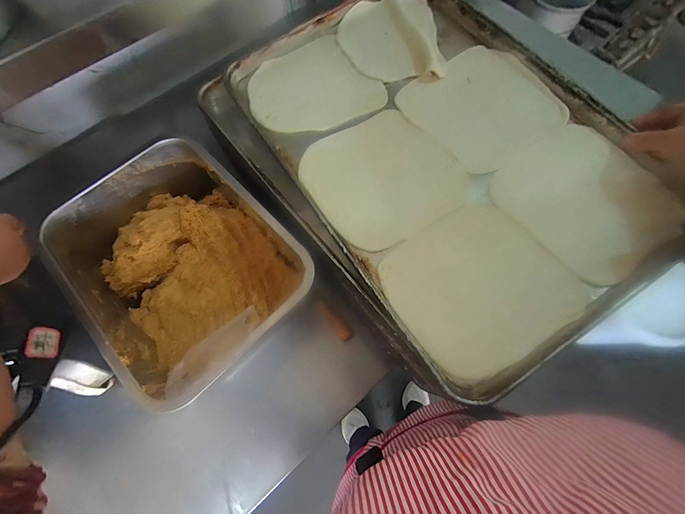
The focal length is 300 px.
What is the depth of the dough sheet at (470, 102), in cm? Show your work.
Edges: (394, 97), (569, 117)
Real span ~ 26.3 cm
Apparent span = sqrt((569 - 394)**2 + (117 - 97)**2) = 176 px
Depth = focal length * real span / apparent span = 300 * 26.3 / 176 = 44.8 cm
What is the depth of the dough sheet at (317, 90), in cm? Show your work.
Edges: (268, 130), (379, 80)
Real span ~ 19.4 cm
Apparent span = sqrt((379 - 268)**2 + (130 - 80)**2) = 122 px
Depth = focal length * real span / apparent span = 300 * 19.4 / 122 = 47.7 cm
